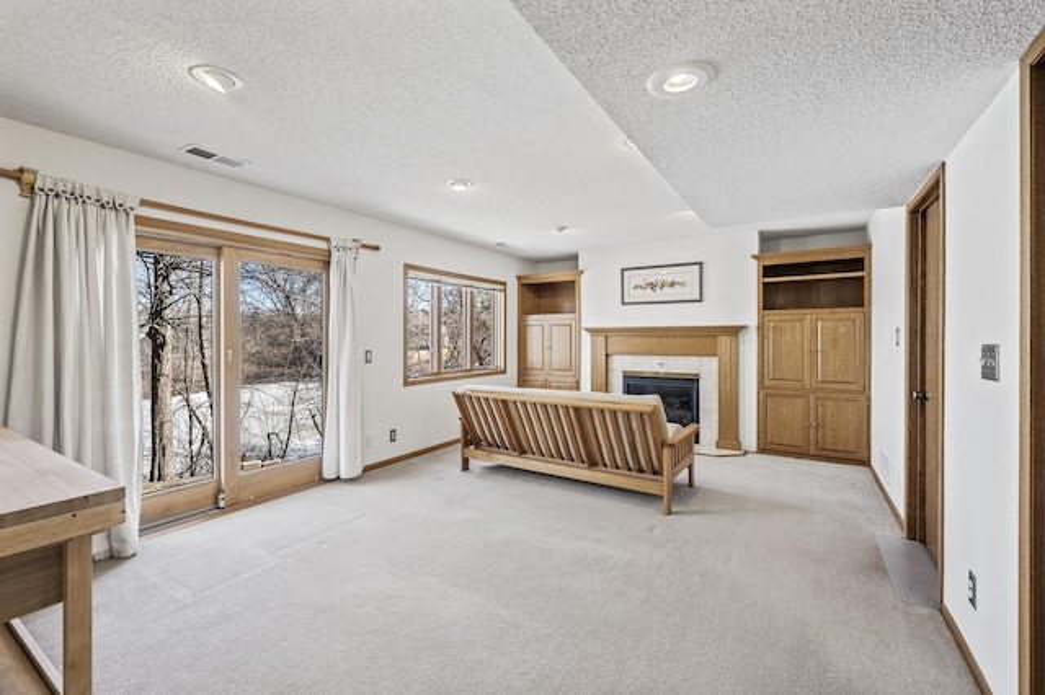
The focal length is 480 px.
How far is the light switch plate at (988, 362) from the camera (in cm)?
168.8
